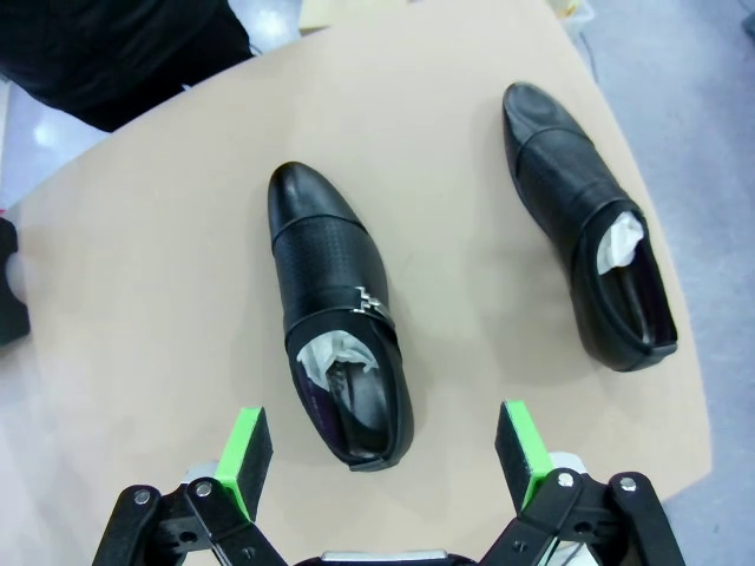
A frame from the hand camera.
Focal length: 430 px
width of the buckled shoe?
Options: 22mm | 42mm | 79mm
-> 79mm
